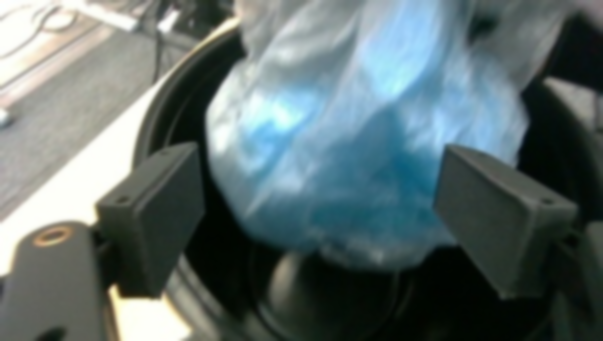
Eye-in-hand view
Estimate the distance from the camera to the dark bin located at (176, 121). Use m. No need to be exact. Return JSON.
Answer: {"estimate_m": 0.2}
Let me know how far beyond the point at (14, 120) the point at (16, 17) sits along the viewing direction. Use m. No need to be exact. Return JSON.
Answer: {"estimate_m": 0.4}
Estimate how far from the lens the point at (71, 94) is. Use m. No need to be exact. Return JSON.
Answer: {"estimate_m": 1.4}
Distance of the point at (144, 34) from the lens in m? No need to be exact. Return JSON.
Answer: {"estimate_m": 1.6}
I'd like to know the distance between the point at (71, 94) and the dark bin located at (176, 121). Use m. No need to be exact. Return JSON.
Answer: {"estimate_m": 1.6}
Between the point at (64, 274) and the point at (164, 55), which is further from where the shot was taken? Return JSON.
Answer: {"estimate": "point at (164, 55)"}
